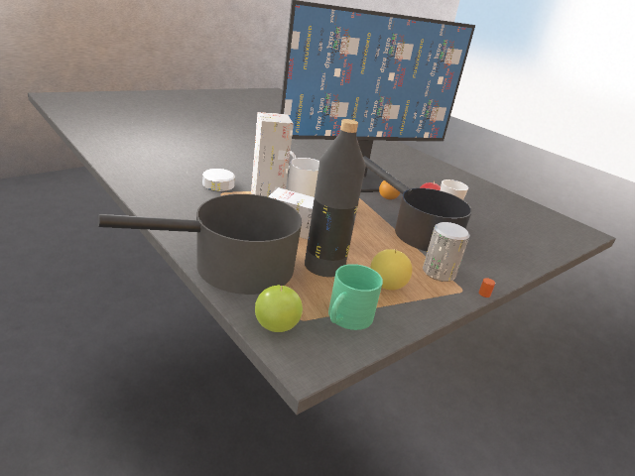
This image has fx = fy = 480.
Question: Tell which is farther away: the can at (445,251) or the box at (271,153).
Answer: the box

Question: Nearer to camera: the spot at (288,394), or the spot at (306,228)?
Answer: the spot at (288,394)

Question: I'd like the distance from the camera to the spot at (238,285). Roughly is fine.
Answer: 87 centimetres

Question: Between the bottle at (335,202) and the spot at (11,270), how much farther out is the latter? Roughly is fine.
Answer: 116 centimetres

